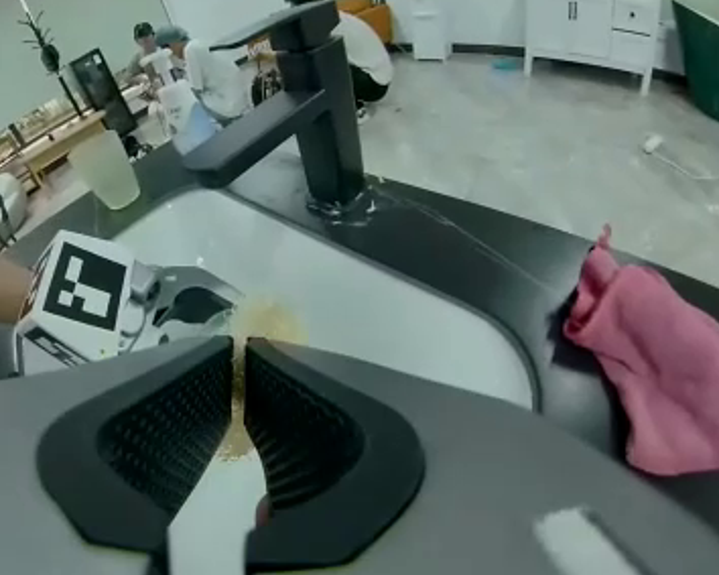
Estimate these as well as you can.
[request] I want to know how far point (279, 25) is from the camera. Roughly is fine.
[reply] Close to 14 centimeters.
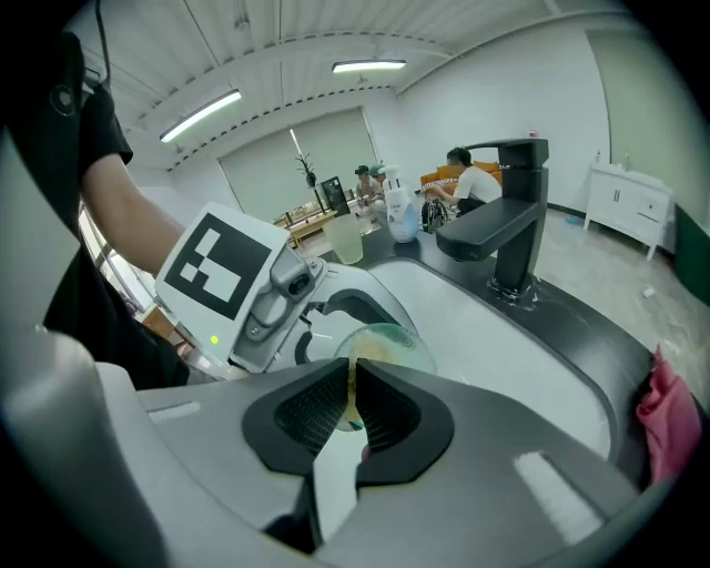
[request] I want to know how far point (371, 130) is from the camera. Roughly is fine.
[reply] Close to 328 centimeters.
